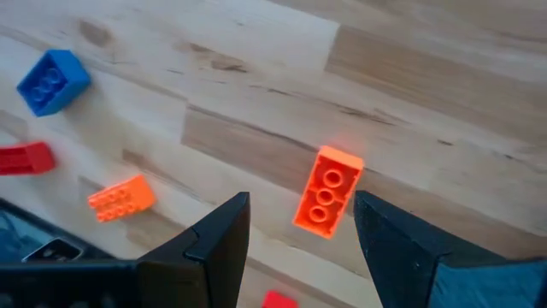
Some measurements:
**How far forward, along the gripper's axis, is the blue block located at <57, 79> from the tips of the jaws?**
15.7 centimeters

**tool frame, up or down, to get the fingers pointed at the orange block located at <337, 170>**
down

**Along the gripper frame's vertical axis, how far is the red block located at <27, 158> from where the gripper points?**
down: 4.9 centimeters

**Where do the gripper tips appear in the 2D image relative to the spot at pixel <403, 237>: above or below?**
above

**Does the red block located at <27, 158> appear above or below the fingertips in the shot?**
above

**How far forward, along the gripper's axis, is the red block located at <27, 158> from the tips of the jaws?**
17.2 centimeters

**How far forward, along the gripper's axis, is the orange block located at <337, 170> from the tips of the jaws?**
8.4 centimeters

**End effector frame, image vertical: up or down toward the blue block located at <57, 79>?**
up

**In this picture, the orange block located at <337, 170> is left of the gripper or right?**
right

